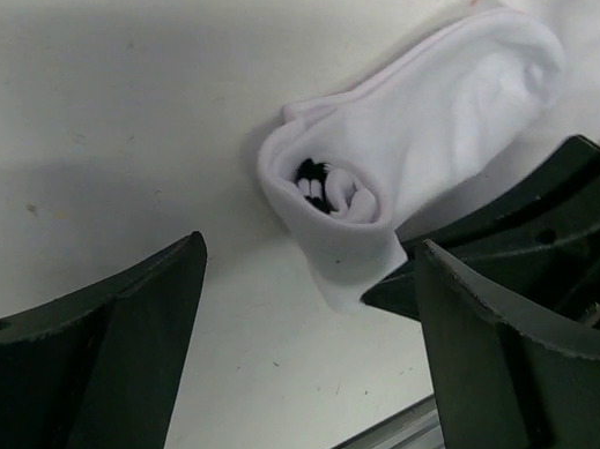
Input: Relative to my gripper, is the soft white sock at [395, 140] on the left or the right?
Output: Right, that's it.
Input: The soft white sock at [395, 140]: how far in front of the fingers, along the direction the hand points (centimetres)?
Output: The soft white sock at [395, 140] is 6.8 cm ahead.
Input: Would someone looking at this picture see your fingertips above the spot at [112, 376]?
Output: Yes.
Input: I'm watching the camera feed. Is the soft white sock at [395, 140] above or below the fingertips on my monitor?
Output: The soft white sock at [395, 140] appears above the fingertips in the photo.
